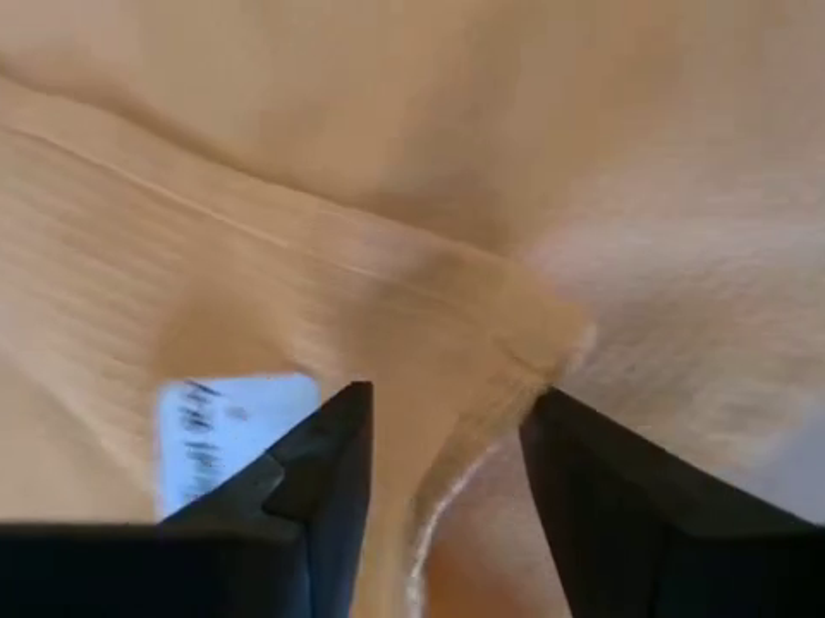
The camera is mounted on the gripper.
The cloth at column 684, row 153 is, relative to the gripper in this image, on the right.
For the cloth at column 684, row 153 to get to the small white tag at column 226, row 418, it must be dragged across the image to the left.
